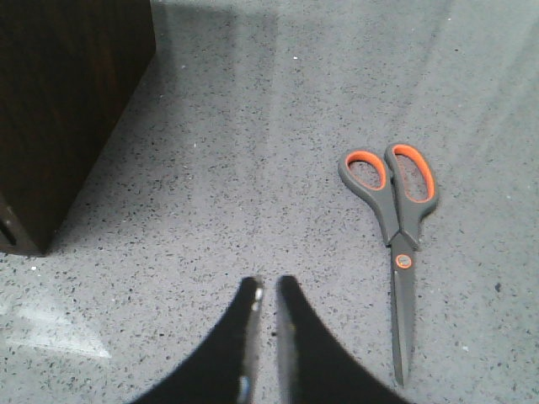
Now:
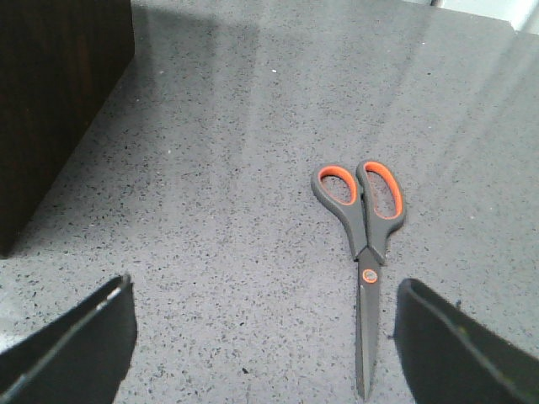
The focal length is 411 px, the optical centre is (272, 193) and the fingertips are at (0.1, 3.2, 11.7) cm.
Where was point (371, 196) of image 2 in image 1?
[402, 180]
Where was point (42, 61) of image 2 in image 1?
[67, 61]
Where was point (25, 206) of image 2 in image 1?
[59, 205]
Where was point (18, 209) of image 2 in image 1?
[53, 209]
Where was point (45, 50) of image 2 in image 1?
[69, 50]
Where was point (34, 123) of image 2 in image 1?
[63, 123]
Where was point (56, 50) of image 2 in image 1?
[80, 49]
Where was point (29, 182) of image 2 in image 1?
[62, 181]
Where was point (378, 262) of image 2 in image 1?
[412, 247]
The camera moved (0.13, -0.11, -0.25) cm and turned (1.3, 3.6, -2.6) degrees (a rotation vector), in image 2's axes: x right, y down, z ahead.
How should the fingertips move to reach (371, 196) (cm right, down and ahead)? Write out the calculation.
Match in image 1: (402, 180)
Lens distortion: small
With the camera's turn undone = (402, 180) rotated by (-1.3, -3.6, 2.6) degrees = (374, 195)
Disparity in x = 374 - 371 = 3 px, too small to triangulate
Estimated depth ≈ 34.1 cm
Right of the camera = (x - centre x) * depth / focal length = (371 - 272) * 34.1 / 411 = 8.2 cm
Down from the camera = (y - centre y) * depth / focal length = (196 - 193) * 34.1 / 411 = 0.2 cm
Offset = (right, down, depth) - fingertips = (8.2, 0.2, 34.1) - (0.1, 3.2, 11.7) = (8.1, -3.0, 22.4) cm
Is that point where the fingertips would close? no
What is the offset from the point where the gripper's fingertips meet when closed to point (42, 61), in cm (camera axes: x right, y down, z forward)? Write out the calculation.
Match in image 1: (67, 61)
Lens distortion: small
With the camera's turn undone = (67, 61) rotated by (-1.3, -3.6, 2.6) degrees = (42, 57)
Disparity in y = 57 - 61 = -4 px, too small to triangulate
Estimated depth ≈ 26.2 cm
Right of the camera ≈ -14.5 cm
Down from the camera ≈ -8.3 cm
Offset = (right, down, depth) - fingertips = (-14.5, -8.3, 26.2) - (0.1, 3.2, 11.7) = (-14.6, -11.5, 14.5) cm
Is that point where the fingertips would close? no
